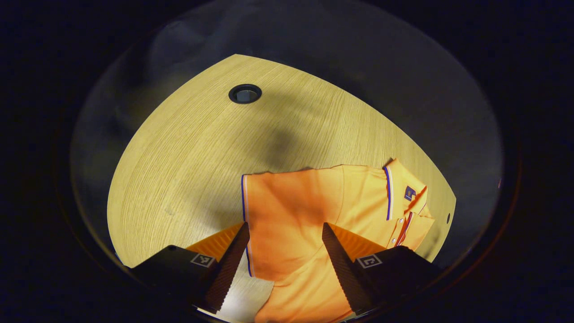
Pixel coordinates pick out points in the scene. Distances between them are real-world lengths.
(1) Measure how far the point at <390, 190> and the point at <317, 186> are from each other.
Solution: 0.145 meters
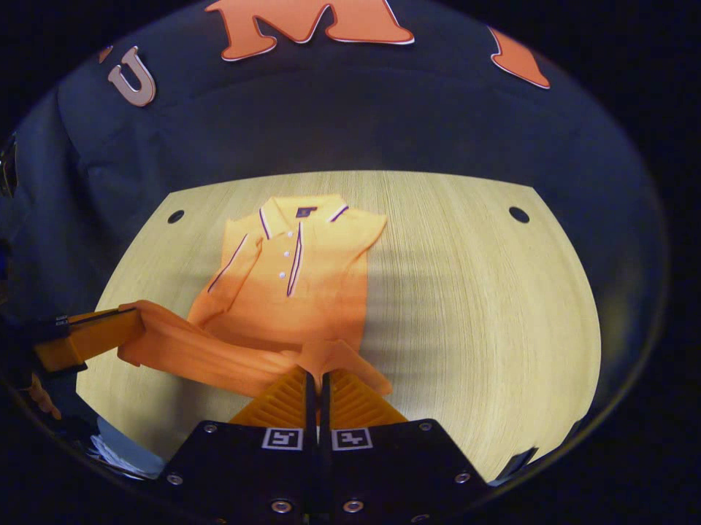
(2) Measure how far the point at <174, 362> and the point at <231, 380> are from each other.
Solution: 0.053 meters
